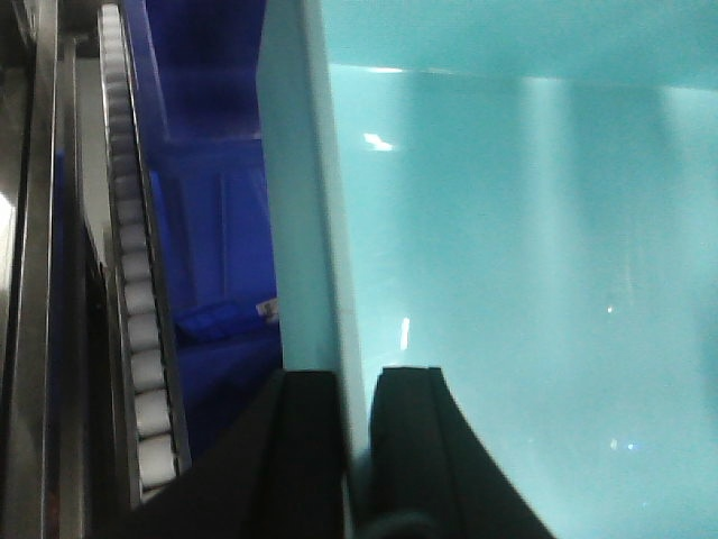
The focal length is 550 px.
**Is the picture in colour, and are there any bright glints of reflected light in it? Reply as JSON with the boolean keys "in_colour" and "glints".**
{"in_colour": true, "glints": true}

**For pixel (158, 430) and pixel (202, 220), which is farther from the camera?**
Pixel (202, 220)

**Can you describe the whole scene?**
The camera looks down past dark gripper fingers at the wall of a teal container, whose smooth interior fills the right side. To the left are deep blue plastic surfaces, a strip of pale rollers and some metal rails.

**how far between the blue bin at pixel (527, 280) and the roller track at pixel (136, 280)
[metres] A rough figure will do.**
0.36 metres

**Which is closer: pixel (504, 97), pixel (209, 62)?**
Pixel (504, 97)

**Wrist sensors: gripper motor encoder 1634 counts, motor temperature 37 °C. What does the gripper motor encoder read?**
The gripper motor encoder reads 1634 counts.

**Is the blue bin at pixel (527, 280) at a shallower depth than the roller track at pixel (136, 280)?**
Yes

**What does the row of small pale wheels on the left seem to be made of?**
The wheels seem to be made of plastic.

